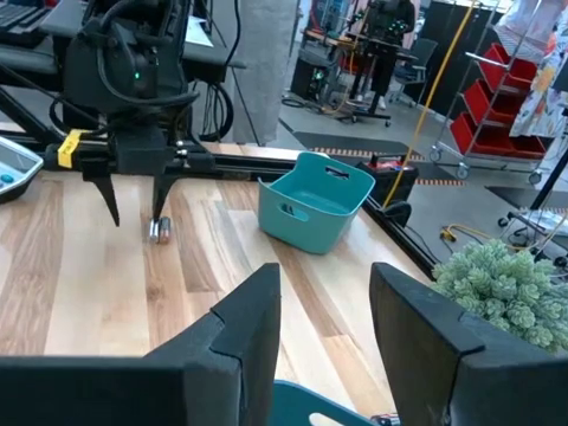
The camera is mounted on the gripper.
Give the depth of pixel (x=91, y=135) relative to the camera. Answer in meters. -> roughly 0.427 m
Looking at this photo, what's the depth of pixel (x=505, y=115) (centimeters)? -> roughly 361.0 cm
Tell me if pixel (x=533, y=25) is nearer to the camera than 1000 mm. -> no
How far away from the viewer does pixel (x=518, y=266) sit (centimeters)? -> roughly 37.6 cm
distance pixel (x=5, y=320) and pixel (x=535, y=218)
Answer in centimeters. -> roughly 334.4 cm
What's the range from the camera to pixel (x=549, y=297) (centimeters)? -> roughly 36.3 cm
